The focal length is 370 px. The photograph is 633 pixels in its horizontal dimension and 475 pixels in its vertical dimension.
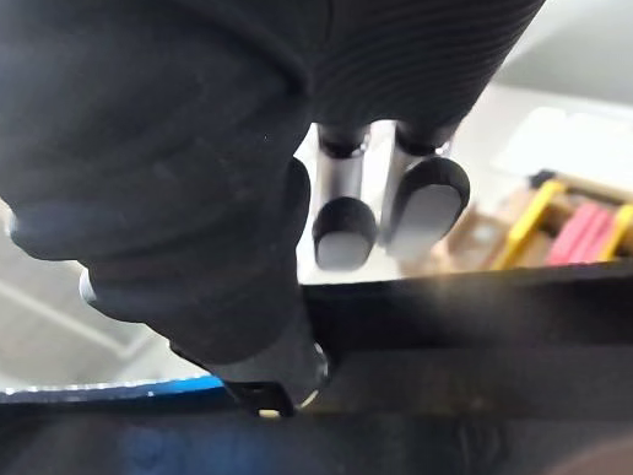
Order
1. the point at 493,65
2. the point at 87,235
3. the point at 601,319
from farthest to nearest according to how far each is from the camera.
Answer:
1. the point at 601,319
2. the point at 493,65
3. the point at 87,235

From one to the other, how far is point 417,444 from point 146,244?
10.1 cm

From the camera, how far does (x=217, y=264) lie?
0.214 ft

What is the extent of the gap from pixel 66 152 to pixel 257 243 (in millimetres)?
32

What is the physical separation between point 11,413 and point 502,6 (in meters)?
0.208

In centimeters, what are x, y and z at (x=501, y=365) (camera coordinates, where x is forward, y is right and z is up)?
(11.8, 5.7, -4.0)

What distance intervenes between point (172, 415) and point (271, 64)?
12.4 centimetres

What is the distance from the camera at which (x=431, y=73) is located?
0.250ft

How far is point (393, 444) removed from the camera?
0.371 ft

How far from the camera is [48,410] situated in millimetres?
139

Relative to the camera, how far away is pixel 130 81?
0.046 m

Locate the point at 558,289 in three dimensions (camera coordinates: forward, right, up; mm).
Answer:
(101, 62, -14)

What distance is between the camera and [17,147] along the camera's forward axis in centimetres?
4.7

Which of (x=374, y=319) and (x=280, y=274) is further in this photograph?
(x=374, y=319)

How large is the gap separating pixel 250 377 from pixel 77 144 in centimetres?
6.6

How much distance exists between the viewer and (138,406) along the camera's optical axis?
4.94 inches

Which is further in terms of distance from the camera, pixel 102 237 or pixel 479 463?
pixel 479 463

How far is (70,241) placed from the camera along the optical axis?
5.8 centimetres

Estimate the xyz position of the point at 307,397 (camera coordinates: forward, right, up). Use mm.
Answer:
(109, -3, -48)

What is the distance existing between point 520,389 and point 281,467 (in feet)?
0.257

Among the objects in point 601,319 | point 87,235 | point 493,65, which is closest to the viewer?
point 87,235

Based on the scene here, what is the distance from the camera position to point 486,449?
10.9 cm

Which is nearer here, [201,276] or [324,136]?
[201,276]
